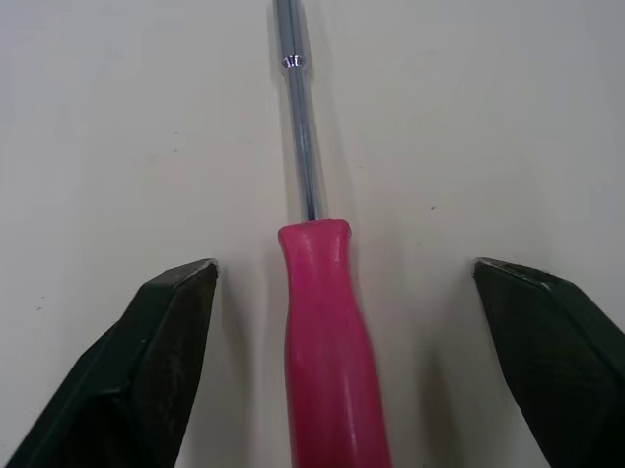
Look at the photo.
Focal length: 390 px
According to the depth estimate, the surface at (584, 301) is 2.6 inches from the camera.
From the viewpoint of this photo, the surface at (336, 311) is 3.3 inches away.
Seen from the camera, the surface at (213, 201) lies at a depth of 4.4 inches.
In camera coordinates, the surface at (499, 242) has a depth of 4.0 inches.
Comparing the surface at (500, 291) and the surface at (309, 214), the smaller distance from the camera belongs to the surface at (500, 291).
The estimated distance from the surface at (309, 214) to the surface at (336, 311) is 1.3 inches.
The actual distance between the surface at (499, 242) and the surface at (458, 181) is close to 0.8 inches.
